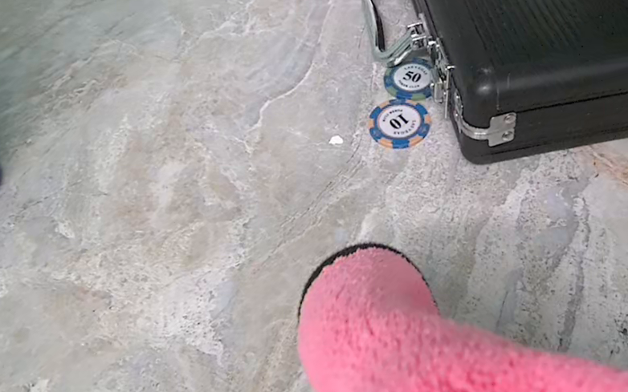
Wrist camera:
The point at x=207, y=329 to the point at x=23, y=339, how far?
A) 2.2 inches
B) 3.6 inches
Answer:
B)
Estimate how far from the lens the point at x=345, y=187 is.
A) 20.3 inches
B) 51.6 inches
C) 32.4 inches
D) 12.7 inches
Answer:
D)
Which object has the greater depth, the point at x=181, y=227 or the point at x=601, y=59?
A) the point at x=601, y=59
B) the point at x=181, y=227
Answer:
B)
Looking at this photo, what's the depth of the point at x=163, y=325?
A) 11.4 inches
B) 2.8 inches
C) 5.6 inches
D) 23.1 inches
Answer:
A)
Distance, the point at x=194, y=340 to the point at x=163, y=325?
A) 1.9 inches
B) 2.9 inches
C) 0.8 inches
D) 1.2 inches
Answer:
C)
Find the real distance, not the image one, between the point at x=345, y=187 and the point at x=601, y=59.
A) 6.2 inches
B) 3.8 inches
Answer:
A)
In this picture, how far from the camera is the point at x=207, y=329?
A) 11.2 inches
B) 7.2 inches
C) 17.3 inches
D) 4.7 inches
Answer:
A)
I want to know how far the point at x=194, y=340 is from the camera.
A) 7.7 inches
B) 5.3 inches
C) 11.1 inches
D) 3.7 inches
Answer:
C)
